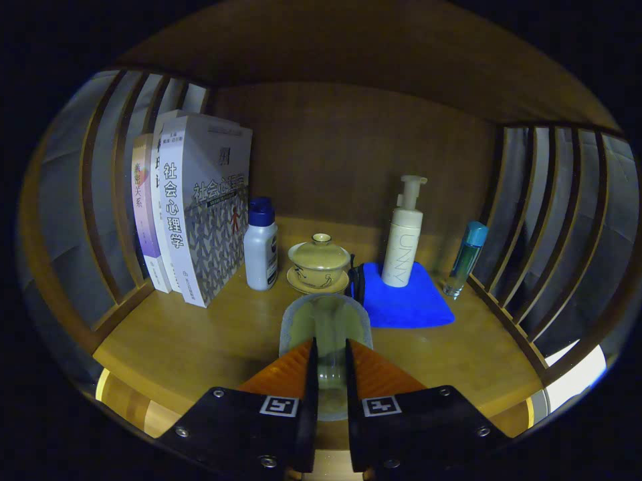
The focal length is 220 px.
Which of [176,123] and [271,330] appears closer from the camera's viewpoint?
[176,123]

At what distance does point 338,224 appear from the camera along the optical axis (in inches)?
14.45

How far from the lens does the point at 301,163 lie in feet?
1.075

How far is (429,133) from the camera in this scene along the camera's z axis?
0.288m

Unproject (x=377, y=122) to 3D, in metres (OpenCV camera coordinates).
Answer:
(0.086, -0.215, 0.290)

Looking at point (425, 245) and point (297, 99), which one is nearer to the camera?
point (297, 99)

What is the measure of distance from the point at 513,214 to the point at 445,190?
0.131 meters

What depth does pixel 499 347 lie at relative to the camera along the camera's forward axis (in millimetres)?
179

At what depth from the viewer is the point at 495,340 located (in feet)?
0.634

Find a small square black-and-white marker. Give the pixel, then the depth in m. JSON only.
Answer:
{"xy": [280, 405], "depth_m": 0.057}

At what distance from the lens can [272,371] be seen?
9.1 centimetres

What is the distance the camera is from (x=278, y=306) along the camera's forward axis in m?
0.260

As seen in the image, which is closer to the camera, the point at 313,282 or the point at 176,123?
the point at 176,123

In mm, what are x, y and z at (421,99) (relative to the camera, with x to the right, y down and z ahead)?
(162, -273, 262)

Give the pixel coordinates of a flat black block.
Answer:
(245, 425)

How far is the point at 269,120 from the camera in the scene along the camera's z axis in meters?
0.297

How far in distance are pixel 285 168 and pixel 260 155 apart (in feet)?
0.166

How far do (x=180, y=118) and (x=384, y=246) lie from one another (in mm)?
371

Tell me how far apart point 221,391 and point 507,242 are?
39.2 cm
